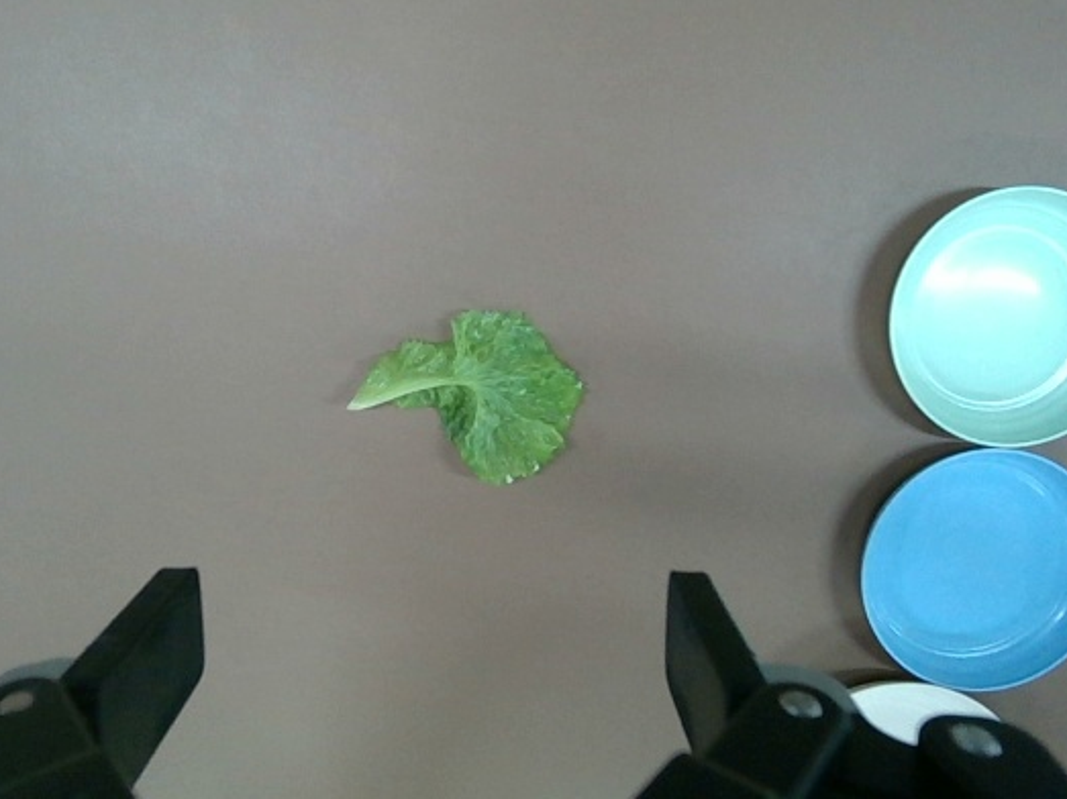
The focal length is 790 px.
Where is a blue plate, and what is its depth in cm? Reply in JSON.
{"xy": [988, 559], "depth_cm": 62.7}
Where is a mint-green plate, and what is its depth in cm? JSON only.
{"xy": [1010, 325], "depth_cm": 60.7}
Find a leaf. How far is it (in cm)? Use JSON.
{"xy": [506, 396], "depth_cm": 59.7}
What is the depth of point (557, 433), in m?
0.601
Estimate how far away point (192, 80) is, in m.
0.584
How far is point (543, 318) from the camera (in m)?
0.609
